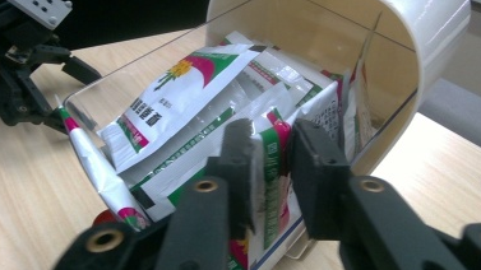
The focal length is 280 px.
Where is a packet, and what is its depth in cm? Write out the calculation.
Position in the image: (161, 112)
Endpoints: (111, 157), (232, 45)
Size in pixels = √((232 - 111)² + (157 - 45)²) = 165 px
Physical size ≈ 8.0 cm
Distance from the camera = focal length × physical size / size in pixels = 280 × 8.0 / 165 = 13.6 cm
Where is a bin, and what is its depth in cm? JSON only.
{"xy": [385, 17], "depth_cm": 15.8}
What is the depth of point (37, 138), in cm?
28.2
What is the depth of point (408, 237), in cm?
5.3
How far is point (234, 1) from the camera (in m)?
0.178
